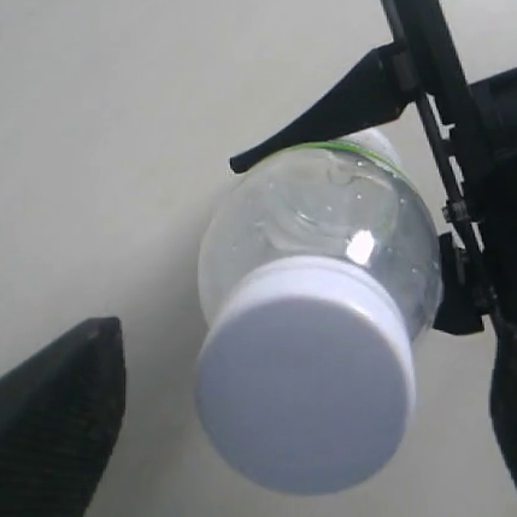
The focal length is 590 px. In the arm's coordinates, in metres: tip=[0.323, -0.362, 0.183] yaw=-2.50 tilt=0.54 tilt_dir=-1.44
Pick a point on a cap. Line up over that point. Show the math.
Cap: pixel (306, 397)
Where the gripper would land: (318, 365)
Gap right in the picture ≈ -0.005 m
Gap up in the picture ≈ -0.004 m
Picture right, in the arm's axes = (cos(yaw), sin(yaw)) = (cos(-2.50), sin(-2.50)) = (-0.801, -0.598)
Picture up, in the arm's axes = (-sin(yaw), cos(yaw)) = (0.598, -0.801)
Move = gap right · picture right + gap up · picture up = -0.005 · (-0.801, -0.598) + (-0.004) · (0.598, -0.801) = (0.002, 0.006) m
Goal = tip + move = (0.323, -0.362) + (0.002, 0.006) = (0.325, -0.356) m
Length of the move = √(0.002² + 0.006²) = 0.006 m
Lined up before the move (within 0.02 m)? 0.006 < 0.02, so yes
